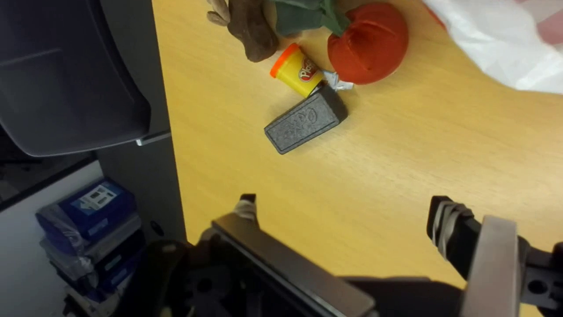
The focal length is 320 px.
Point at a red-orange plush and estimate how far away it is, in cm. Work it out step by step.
Position in the image: (371, 46)
Edges: (330, 60), (407, 26)
Apparent span = sqrt((407 - 330)^2 + (60 - 26)^2) = 84 px
Real span: about 8.0 cm
Distance = focal length * real span / apparent span = 320 * 8.0 / 84 = 30.5 cm
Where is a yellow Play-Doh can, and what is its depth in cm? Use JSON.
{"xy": [300, 75], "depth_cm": 39.2}
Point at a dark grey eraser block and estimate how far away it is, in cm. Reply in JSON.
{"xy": [304, 126], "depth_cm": 44.2}
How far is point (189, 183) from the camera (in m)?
0.76
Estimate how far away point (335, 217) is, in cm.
54.4
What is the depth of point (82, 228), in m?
3.00
